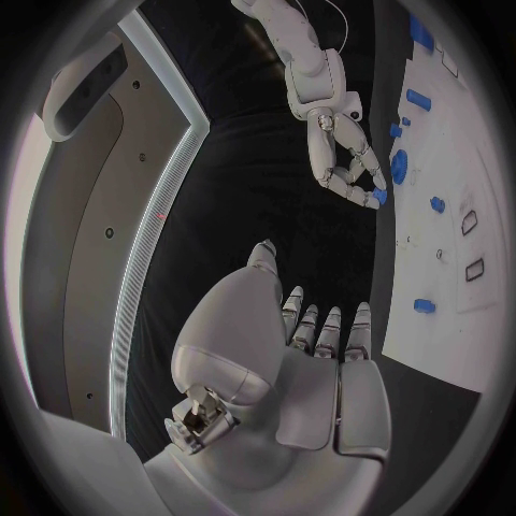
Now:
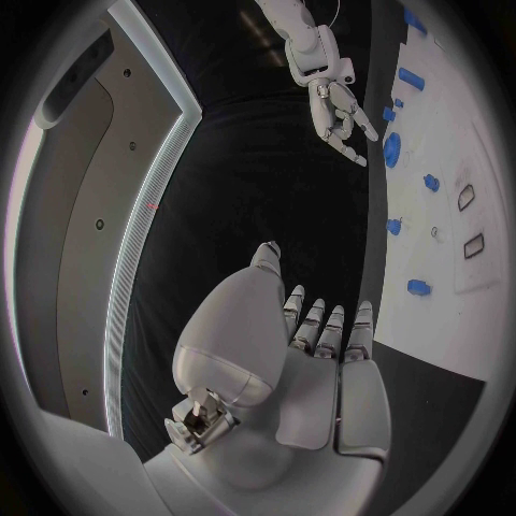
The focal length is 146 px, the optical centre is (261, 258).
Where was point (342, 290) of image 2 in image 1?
[349, 303]
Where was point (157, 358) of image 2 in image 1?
[164, 367]
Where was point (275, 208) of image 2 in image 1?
[284, 221]
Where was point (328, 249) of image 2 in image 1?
[336, 263]
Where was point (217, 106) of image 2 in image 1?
[225, 119]
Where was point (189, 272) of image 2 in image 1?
[198, 283]
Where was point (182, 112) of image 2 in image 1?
[190, 124]
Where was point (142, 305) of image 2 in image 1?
[150, 314]
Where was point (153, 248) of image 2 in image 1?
[161, 258]
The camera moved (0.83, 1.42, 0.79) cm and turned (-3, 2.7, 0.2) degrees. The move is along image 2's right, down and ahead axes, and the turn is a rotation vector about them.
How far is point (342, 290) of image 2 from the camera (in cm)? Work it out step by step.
In image 1: (349, 303)
Lens distortion: too large to triangulate
Depth ≈ 52.5 cm
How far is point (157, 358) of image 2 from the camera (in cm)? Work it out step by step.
In image 1: (164, 367)
Lens distortion: too large to triangulate
Depth ≈ 76.8 cm
